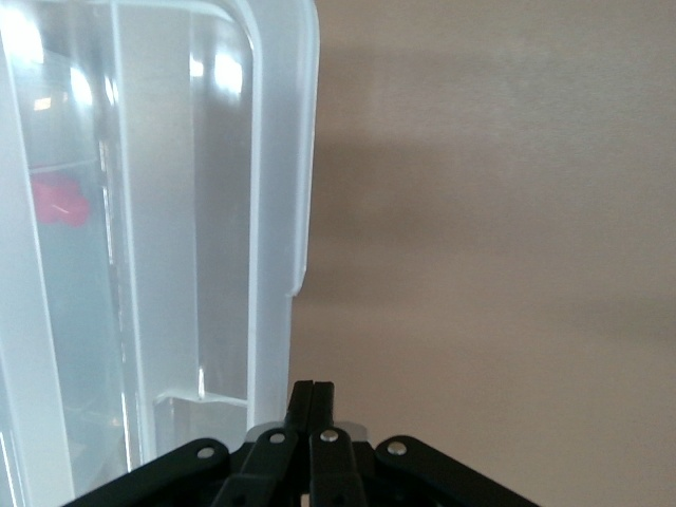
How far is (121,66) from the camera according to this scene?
0.784 feet

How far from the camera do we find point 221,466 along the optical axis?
0.106 meters

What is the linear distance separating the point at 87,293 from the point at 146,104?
135 mm

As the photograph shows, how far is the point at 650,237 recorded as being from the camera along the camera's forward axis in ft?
0.868

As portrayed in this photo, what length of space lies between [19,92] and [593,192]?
1.181ft

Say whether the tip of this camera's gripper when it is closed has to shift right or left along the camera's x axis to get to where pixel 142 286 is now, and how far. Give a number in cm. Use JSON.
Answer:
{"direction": "left", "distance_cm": 12.7}

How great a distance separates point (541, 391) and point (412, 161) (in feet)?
0.655

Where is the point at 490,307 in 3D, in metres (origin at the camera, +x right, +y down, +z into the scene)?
(0.110, 0.039, 0.298)

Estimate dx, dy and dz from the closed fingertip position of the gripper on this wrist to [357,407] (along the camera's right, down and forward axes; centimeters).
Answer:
(2.5, 6.9, 18.0)

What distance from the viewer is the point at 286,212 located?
0.168m

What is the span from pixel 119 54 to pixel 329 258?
0.608 feet

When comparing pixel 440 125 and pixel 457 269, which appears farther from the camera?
pixel 457 269

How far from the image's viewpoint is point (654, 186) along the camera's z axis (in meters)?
0.256

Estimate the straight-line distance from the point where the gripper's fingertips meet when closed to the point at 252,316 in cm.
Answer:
4.5

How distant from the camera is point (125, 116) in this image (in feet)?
0.810

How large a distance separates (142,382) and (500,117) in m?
0.314

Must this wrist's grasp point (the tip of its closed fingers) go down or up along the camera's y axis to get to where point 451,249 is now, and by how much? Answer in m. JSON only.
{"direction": "up", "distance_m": 0.064}

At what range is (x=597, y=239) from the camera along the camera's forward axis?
27.1cm

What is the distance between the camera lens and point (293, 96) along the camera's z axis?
0.156 meters

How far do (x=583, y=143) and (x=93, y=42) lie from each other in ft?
1.002

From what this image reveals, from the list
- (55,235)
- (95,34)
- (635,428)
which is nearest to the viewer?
(95,34)

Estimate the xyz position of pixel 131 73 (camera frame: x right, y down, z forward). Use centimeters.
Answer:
(-12.4, -10.7, 23.9)

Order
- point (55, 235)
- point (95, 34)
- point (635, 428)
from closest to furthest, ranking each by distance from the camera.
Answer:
point (95, 34), point (55, 235), point (635, 428)

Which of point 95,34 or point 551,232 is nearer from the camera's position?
point 95,34

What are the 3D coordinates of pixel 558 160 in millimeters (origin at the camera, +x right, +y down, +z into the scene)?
(140, -61, 262)

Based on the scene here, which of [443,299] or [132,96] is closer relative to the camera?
[132,96]

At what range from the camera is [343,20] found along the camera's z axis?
10.31 inches
